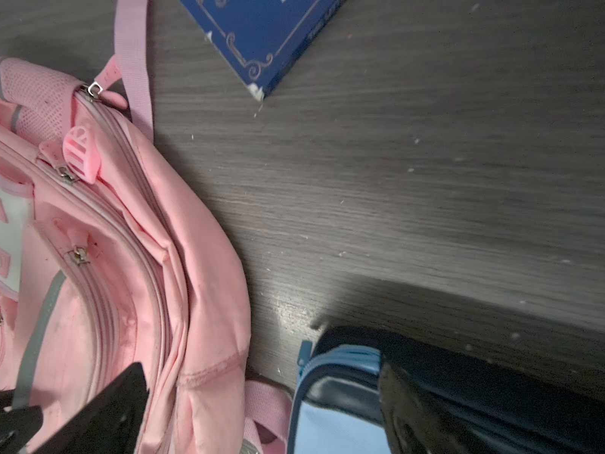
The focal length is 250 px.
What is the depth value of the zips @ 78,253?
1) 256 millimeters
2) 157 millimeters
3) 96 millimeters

2

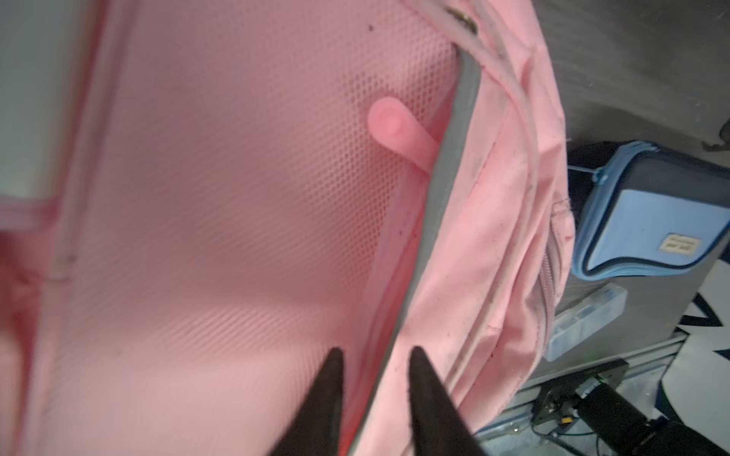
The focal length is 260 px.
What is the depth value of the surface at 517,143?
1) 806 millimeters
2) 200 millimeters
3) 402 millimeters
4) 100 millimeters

4

